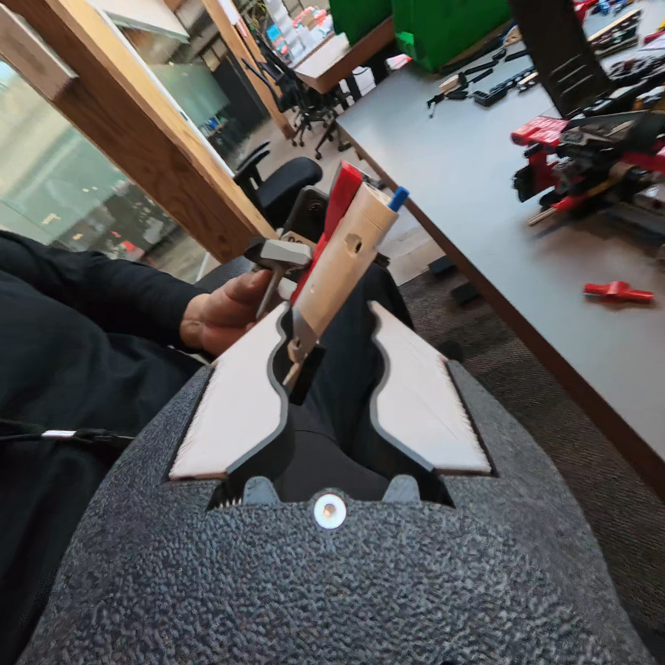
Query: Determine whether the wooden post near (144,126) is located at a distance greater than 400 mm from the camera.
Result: yes
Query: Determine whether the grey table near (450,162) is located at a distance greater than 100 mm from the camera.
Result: yes
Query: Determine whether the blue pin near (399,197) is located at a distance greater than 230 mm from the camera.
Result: no
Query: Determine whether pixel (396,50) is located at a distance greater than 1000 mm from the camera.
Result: no
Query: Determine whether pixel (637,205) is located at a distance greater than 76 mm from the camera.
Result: yes
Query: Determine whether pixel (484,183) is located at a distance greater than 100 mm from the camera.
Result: yes
